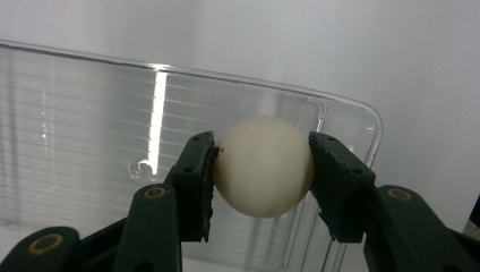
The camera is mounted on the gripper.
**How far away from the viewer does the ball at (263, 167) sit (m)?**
Close to 0.075 m.

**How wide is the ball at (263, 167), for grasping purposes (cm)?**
It measures about 3.4 cm.

